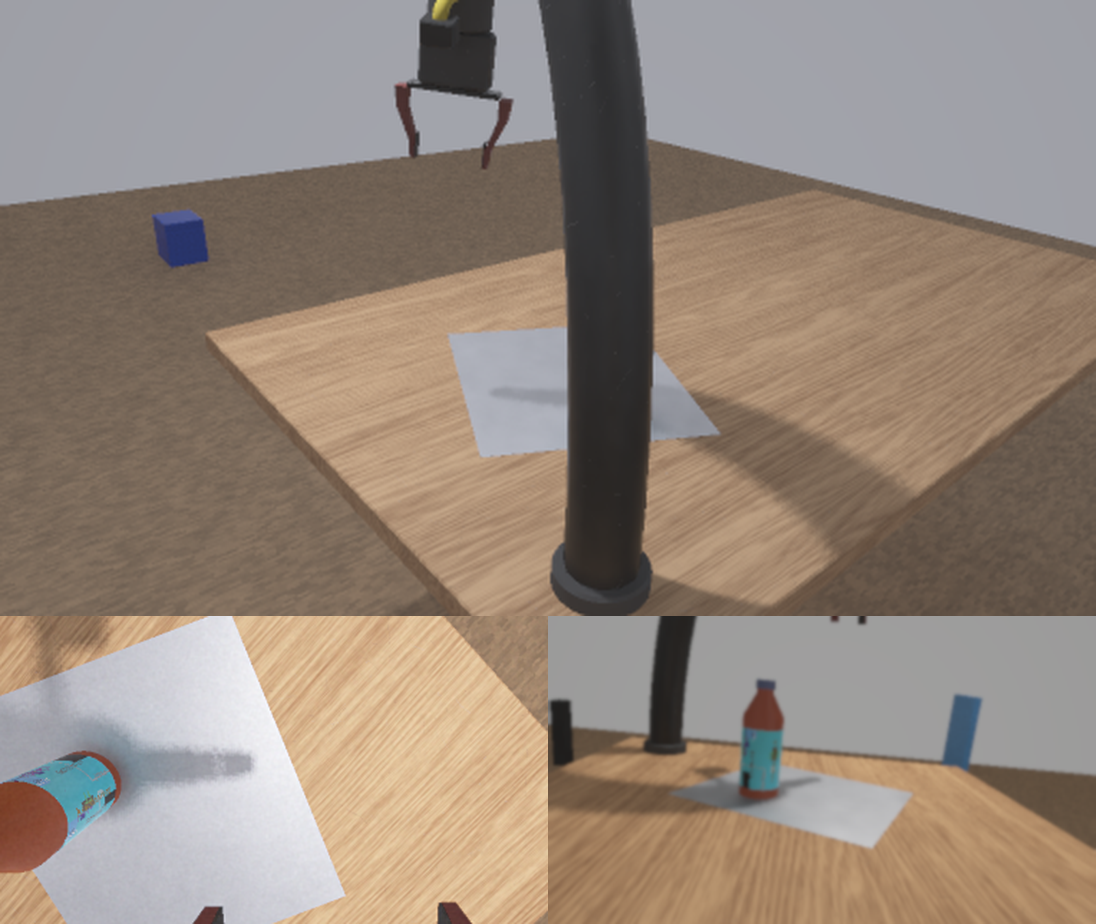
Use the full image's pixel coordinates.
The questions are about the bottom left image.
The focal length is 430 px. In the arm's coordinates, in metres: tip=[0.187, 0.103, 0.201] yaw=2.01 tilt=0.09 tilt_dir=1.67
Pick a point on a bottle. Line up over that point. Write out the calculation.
Bottle: pixel (23, 819)
Going straight down, the gripper lands at: (302, 751)
Error right in the image ≈ -0.193 m
Error up in the image ≈ -0.012 m
Image right, in the arm's axes = (cos(yaw), sin(yaw)) = (cos(2.01), sin(2.01)) = (-0.425, 0.905)
Image up, in the arm's axes = (-sin(yaw), cos(yaw)) = (-0.905, -0.425)
Move = error right × image right + error up × image up = -0.193 × (-0.425, 0.905) + (-0.012) × (-0.905, -0.425) = (0.093, -0.170) m
New position = tip + move = (0.187, 0.103) + (0.093, -0.170) = (0.280, -0.067) m
Distance to move = √(0.093² + (-0.170)²) = 0.194 m
Lined up before the move (within 0.02 m)? 0.194 ≥ 0.02, so no
